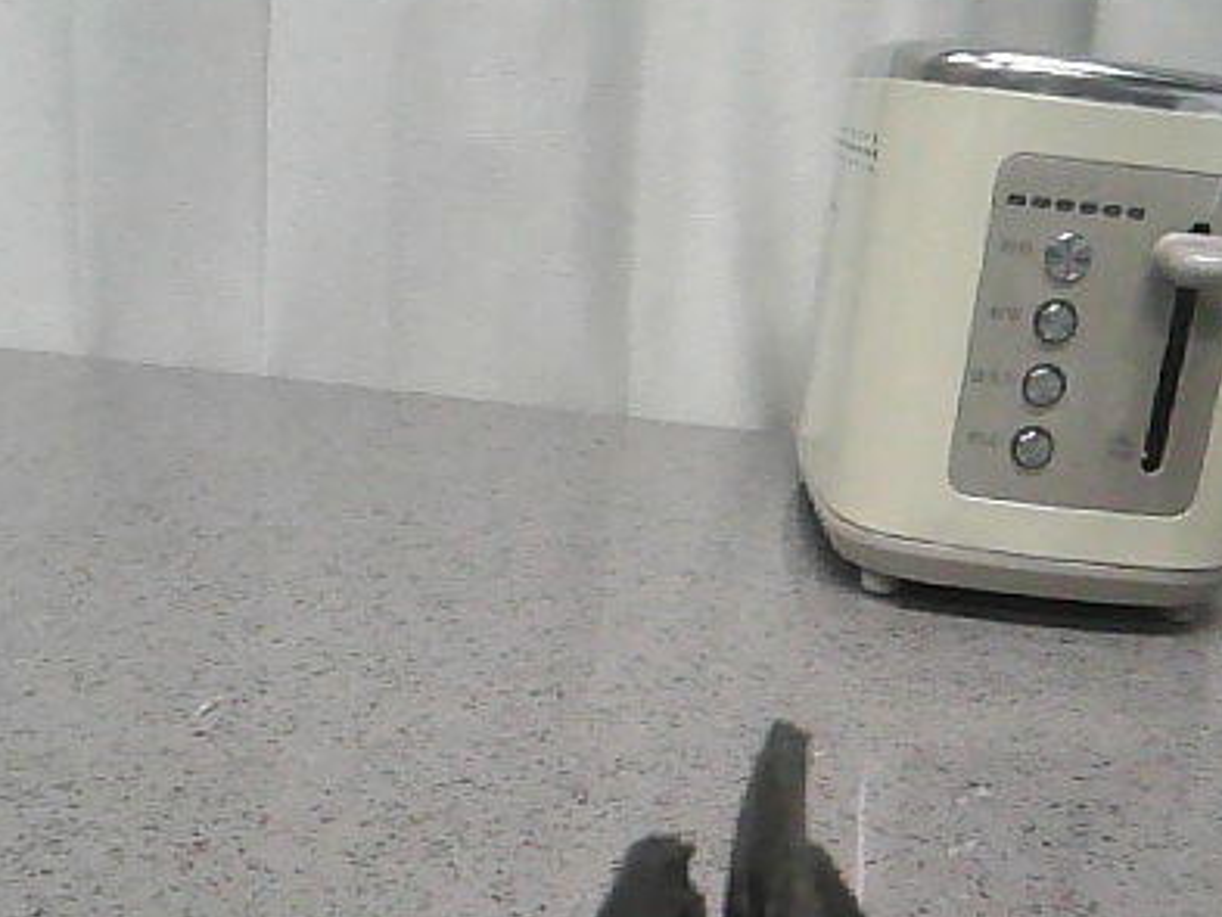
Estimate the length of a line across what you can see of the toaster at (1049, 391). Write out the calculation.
Actual span ~ 16.7 cm
Endpoints: (1021, 591), (1096, 62)
Span in the image = sqrt((1096 - 1021)**2 + (591 - 62)**2) = 534 px
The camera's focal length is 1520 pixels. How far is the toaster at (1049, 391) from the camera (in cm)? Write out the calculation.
Distance from the camera = focal length * actual span / span in the image = 1520 * 16.7 / 534 = 47.5 cm
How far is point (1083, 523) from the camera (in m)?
0.51
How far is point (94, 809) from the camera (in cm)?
33.5
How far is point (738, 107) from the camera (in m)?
0.73
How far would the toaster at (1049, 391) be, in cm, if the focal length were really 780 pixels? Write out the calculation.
Distance from the camera = focal length * actual span / span in the image = 780 * 16.7 / 534 = 24.4 cm
